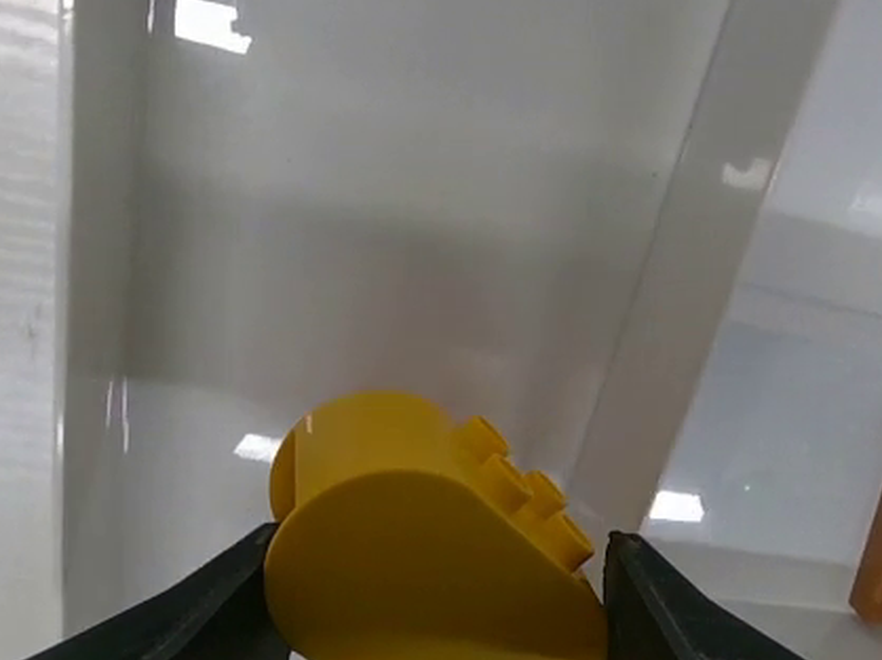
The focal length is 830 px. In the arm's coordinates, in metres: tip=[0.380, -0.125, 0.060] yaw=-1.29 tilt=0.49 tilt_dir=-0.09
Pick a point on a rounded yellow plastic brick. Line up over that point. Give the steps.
Rounded yellow plastic brick: pixel (423, 559)
Going straight down, the gripper lands at: (439, 549)
Error right in the picture ≈ -0.006 m
Error up in the picture ≈ 0.013 m
Picture right, in the arm's axes = (cos(yaw), sin(yaw)) = (cos(-1.29), sin(-1.29)) = (0.277, -0.961)
Picture up, in the arm's axes = (-sin(yaw), cos(yaw)) = (0.961, 0.277)
Move = error right × picture right + error up × picture up = -0.006 × (0.277, -0.961) + 0.013 × (0.961, 0.277) = (0.011, 0.009) m
New position = tip + move = (0.380, -0.125) + (0.011, 0.009) = (0.391, -0.116) m
Length of the move = √(0.011² + 0.009²) = 0.014 m
Lined up before the move (within 0.02 m)? 0.014 < 0.02, so yes
